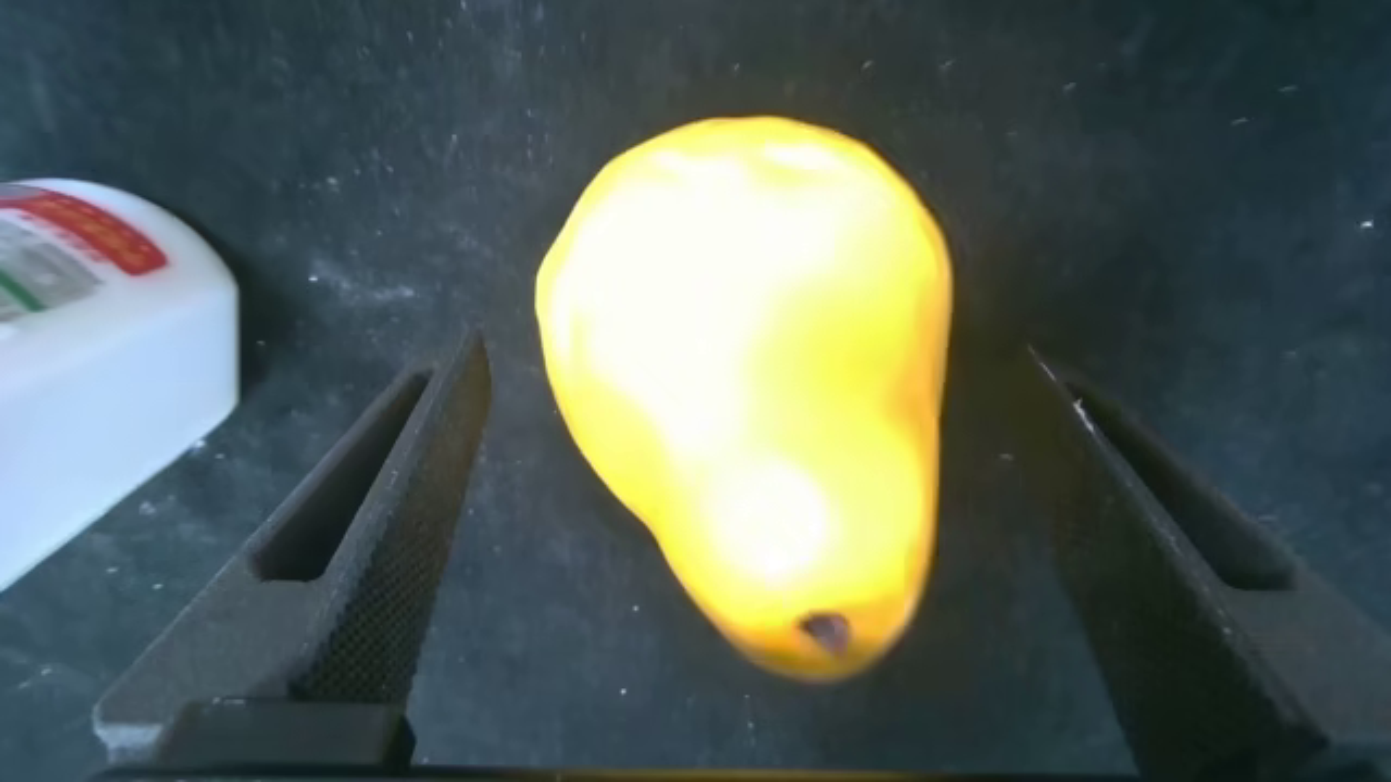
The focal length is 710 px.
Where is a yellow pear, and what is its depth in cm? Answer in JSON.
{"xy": [748, 372], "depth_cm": 8.2}
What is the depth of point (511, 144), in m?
0.133
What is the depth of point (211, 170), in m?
0.135
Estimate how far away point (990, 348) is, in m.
0.149
